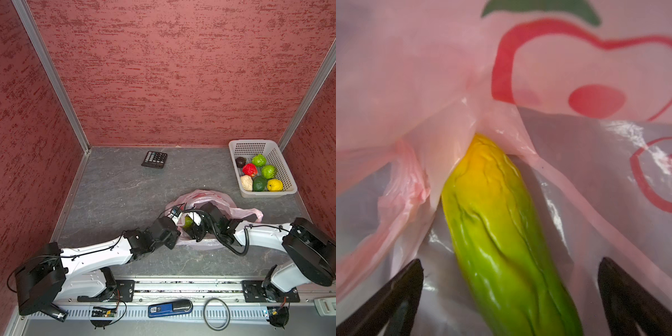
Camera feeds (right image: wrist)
claw alignment to the green-yellow fruit at pixel (497,222) (centimeters) = left: 0.4, up: 1.9
fingers to the green-yellow fruit at pixel (497,222) forward along the gripper's axis (centimeters) = 1.2
